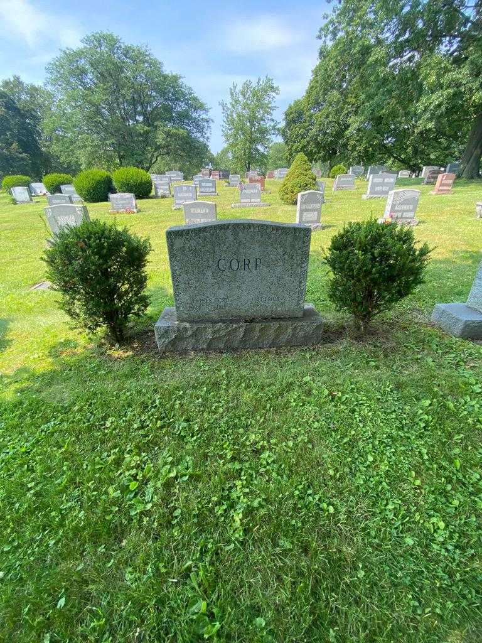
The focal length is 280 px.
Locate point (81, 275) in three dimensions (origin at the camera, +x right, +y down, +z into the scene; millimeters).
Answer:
(-1639, -469, 2924)

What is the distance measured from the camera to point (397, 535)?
1.65m

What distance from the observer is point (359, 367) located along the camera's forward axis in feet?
10.0

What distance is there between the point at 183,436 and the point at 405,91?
73.5ft

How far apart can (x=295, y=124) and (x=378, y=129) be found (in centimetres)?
1716

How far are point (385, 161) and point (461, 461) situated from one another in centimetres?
3907

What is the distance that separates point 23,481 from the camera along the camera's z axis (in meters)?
2.02

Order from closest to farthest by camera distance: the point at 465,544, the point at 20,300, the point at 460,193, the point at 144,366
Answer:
the point at 465,544
the point at 144,366
the point at 20,300
the point at 460,193

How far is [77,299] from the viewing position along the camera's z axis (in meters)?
3.07

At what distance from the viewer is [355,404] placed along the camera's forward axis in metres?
2.55

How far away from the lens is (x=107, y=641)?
129 cm

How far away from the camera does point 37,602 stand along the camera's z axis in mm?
1432

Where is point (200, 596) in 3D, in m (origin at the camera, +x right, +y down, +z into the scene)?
(-0.20, 1.38, 1.43)

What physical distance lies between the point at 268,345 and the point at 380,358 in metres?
1.26

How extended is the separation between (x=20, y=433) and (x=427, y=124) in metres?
21.1

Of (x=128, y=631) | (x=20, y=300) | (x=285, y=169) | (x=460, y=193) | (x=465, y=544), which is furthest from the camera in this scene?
(x=285, y=169)

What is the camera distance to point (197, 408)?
2.60 meters

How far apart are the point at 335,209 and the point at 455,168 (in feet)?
48.3

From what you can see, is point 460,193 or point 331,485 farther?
point 460,193

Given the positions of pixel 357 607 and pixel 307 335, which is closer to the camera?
pixel 357 607

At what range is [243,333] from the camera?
3.40m

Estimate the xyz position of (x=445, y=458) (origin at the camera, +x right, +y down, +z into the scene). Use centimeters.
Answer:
(148, 99, 205)

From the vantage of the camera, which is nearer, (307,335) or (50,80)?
(307,335)
